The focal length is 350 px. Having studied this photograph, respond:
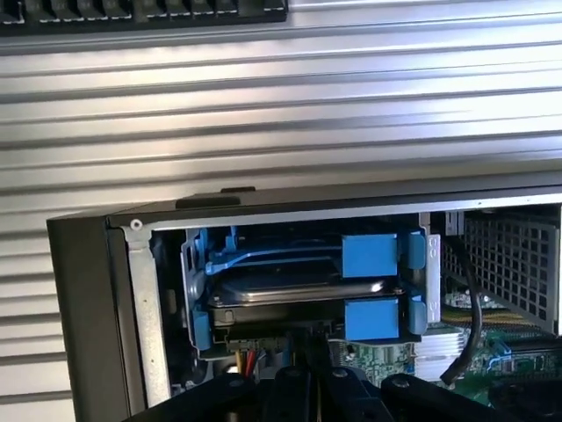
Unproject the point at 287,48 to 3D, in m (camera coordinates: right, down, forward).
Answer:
(0.006, -0.148, 0.307)

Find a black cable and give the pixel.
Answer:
[474,326]

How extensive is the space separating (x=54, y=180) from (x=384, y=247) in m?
0.303

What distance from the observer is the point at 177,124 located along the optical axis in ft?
1.027

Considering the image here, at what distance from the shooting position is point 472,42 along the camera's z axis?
1.019 ft

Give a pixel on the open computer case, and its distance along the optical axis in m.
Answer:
[89, 291], 0.150 m

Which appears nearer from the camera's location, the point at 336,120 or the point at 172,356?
the point at 172,356

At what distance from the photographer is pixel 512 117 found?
1.049 ft

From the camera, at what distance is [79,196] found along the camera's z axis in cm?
31.9

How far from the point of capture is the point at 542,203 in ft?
0.493

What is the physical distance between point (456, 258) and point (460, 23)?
21.7 cm

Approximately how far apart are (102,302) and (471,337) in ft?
0.712

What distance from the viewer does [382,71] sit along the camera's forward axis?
0.312 metres

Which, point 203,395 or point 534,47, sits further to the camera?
point 534,47

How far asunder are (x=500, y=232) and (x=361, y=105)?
170 mm

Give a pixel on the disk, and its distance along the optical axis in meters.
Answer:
[290,291], 0.174 meters

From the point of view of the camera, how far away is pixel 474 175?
327 millimetres

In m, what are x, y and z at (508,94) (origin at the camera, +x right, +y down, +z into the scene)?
(0.212, -0.112, 0.317)

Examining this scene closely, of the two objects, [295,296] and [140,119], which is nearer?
[295,296]

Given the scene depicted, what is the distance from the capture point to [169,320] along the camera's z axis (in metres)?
0.159
